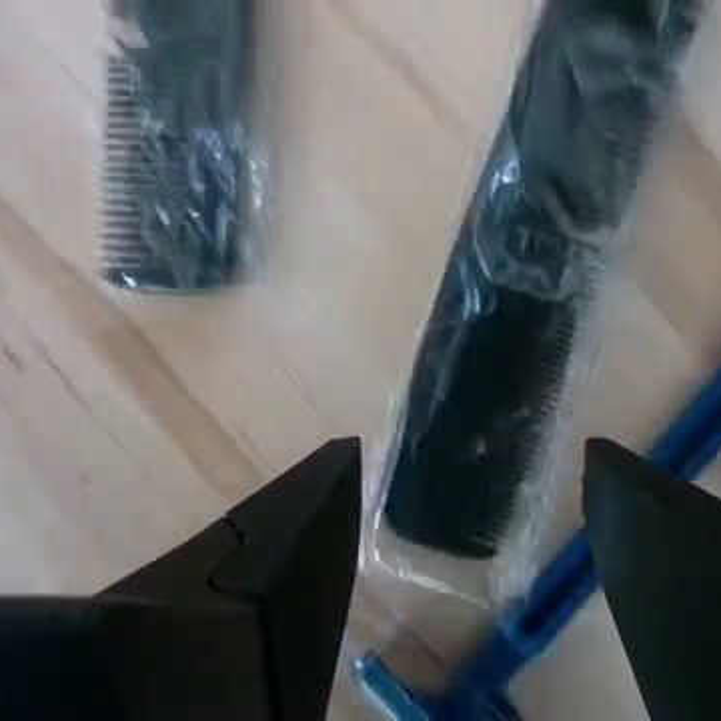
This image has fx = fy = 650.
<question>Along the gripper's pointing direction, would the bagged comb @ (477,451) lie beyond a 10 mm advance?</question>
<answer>Yep.</answer>
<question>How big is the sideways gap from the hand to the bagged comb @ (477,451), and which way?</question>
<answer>2 mm right.</answer>
